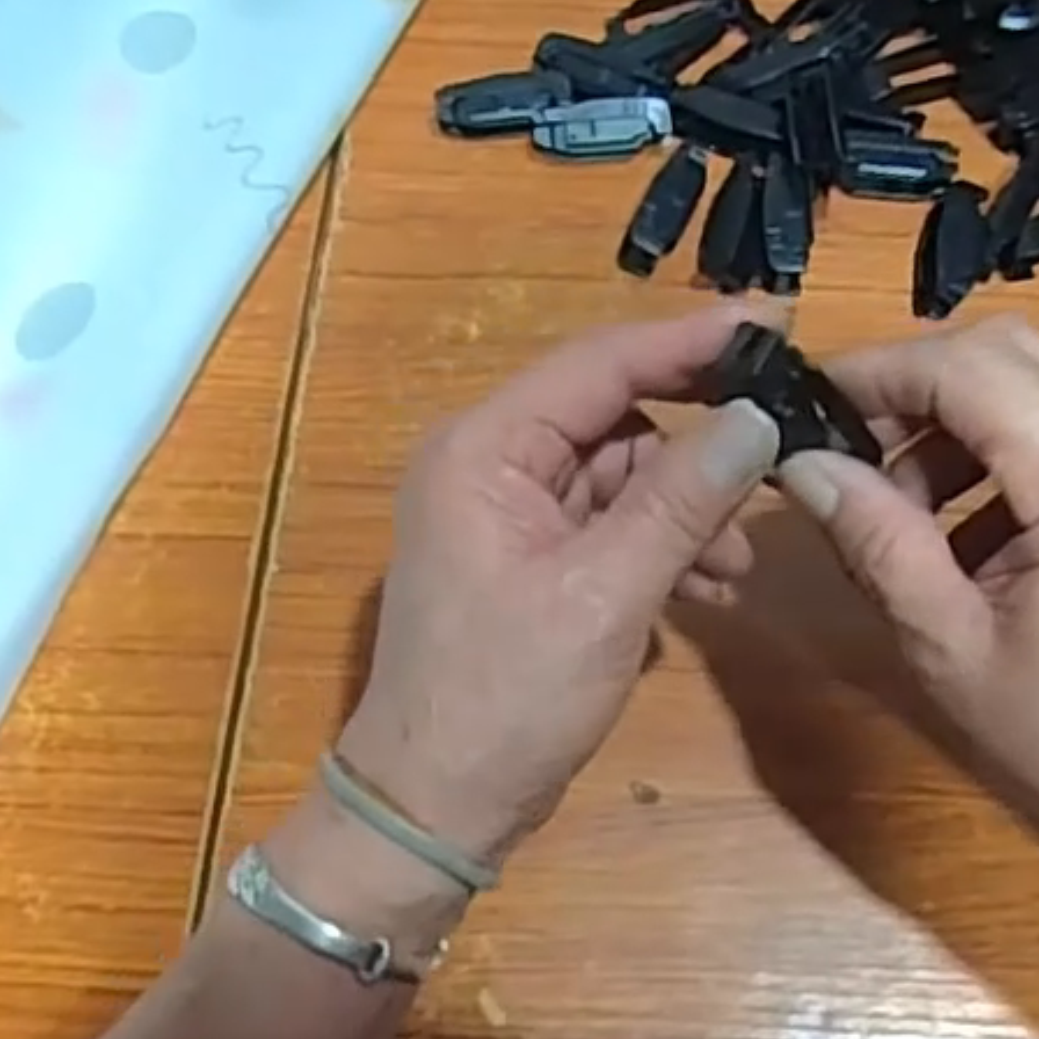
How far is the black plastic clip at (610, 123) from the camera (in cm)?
47.3
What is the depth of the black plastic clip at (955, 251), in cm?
45.2
